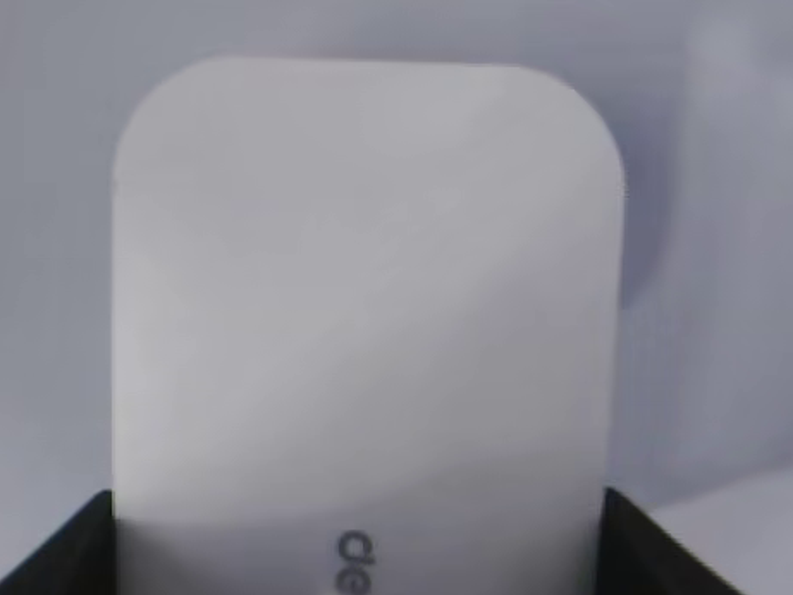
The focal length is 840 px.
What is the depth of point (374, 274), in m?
0.099
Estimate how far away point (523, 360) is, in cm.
10.1
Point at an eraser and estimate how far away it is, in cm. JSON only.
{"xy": [365, 375], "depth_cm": 10.1}
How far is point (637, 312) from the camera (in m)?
0.124
